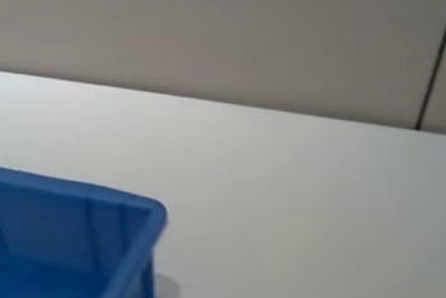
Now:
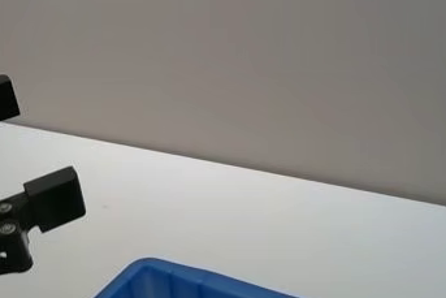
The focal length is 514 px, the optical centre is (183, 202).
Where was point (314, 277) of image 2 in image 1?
[112, 173]
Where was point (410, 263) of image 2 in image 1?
[198, 153]
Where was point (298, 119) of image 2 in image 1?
[98, 24]
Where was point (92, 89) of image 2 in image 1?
out of view
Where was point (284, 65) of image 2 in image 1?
out of view
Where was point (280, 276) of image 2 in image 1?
[80, 174]
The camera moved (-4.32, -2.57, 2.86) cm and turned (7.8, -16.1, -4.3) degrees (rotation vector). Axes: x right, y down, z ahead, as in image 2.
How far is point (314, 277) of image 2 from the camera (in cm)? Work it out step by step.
Same point in image 1: (112, 173)
Lens distortion: small
Without the rotation = (112, 173) rotated by (-7.8, 16.1, 4.3) degrees = (257, 244)
Disparity in x = 257 − 314 = -57 px
Pixels from centre = 257 − 183 = 74 px
Depth = (focal length × move right − pixels from centre × move ahead) ÷ disparity = (514 × (-4.32) − 74 × 2.86) ÷ (-57) = (-2220.48 − 211.64) ÷ (-57) = -2432.12 ÷ (-57) = 42.7 cm
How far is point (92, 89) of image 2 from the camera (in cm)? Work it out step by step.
Same point in image 1: out of view, so can't triangulate
Depth by eye ≈ 67.7 cm
